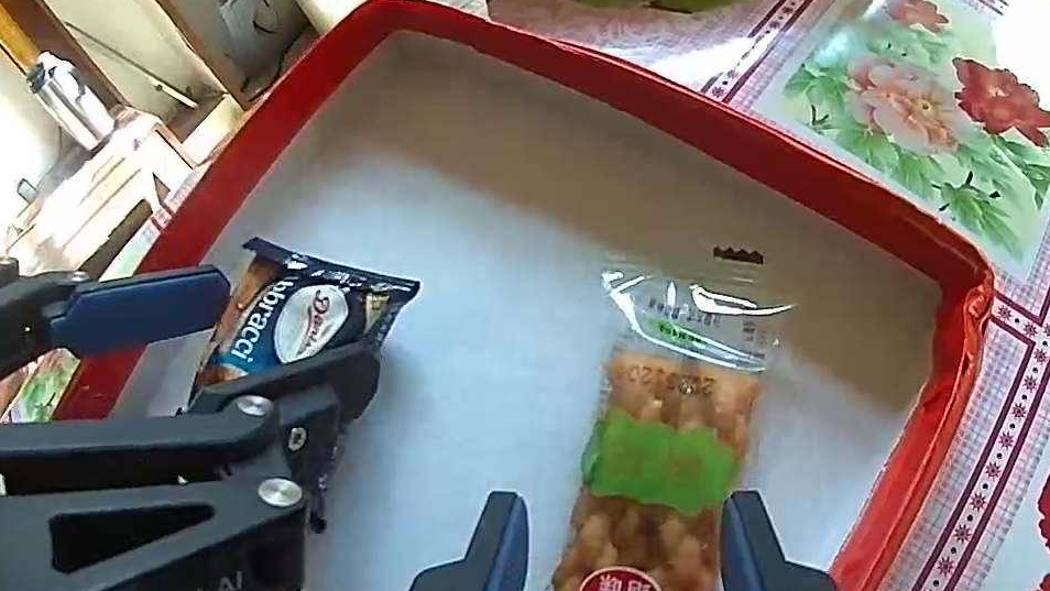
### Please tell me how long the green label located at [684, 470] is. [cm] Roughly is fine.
3cm

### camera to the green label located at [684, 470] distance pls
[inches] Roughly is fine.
5in

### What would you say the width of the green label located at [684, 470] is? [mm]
16mm

